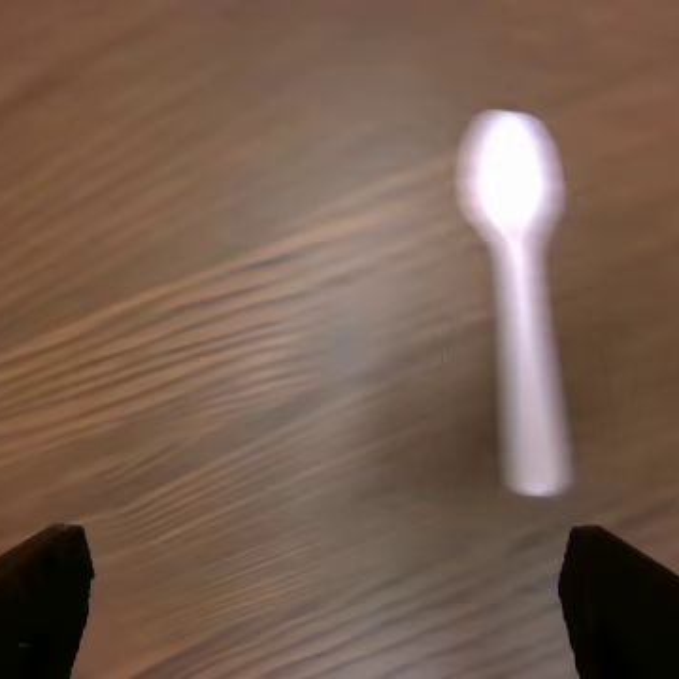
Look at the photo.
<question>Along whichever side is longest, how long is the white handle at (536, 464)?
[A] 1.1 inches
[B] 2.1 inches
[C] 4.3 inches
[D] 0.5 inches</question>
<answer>C</answer>
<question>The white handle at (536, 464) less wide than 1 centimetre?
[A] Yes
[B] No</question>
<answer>B</answer>
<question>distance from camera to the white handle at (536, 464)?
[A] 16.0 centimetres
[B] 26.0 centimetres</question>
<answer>B</answer>
